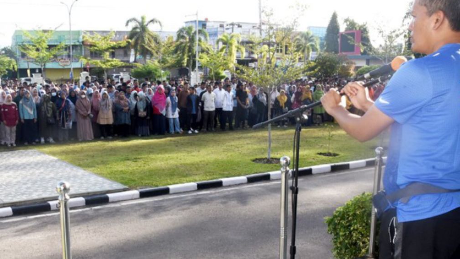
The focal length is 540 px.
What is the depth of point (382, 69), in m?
2.863
